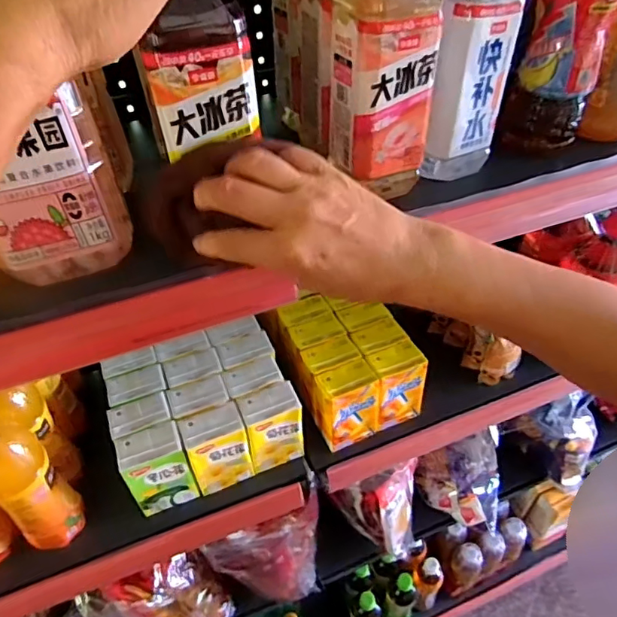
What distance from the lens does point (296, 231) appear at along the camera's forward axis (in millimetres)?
292

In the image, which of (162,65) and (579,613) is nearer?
(162,65)

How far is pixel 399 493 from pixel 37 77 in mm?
812

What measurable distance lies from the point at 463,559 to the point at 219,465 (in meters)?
0.900

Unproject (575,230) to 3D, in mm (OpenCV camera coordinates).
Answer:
(367, -107, 705)

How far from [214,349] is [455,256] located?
390 mm

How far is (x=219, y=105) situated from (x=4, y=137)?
0.150 m

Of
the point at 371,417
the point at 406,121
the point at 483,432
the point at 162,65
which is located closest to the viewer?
the point at 162,65

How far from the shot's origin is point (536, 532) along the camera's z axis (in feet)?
4.390

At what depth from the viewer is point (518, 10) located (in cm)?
36.2

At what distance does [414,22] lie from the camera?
331 mm

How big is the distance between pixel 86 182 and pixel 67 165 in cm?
1.4

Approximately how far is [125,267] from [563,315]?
32.3cm

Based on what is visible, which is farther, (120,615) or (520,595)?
(520,595)

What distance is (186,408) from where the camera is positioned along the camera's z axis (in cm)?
57.1

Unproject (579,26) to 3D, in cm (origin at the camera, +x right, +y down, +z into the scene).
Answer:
(20.8, -21.6, 39.4)

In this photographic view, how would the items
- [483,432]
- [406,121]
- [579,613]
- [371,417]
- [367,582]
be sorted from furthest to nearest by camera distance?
[579,613]
[367,582]
[483,432]
[371,417]
[406,121]

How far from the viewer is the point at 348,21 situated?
339mm

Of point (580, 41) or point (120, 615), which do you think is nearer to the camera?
point (580, 41)

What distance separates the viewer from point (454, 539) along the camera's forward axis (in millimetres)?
1227

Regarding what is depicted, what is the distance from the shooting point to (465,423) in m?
0.961

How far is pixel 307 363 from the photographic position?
2.039 ft

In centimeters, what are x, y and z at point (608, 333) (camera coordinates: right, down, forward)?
(18.8, 1.6, 32.2)
